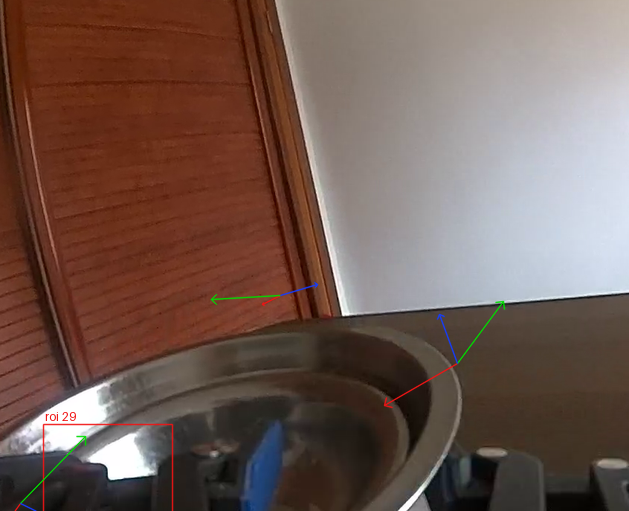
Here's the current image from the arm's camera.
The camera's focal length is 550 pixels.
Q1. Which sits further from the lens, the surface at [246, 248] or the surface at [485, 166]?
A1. Farther: the surface at [485, 166]

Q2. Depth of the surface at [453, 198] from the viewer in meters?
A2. 2.16 m.

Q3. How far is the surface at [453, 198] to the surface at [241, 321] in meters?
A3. About 1.19 m apart.

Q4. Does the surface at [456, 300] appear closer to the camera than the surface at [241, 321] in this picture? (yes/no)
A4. No.

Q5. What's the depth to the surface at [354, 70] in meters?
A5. Roughly 2.27 m.

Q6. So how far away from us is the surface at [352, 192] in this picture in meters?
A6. 2.41 m from the camera.

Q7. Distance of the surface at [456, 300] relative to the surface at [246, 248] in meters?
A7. ~1.20 m

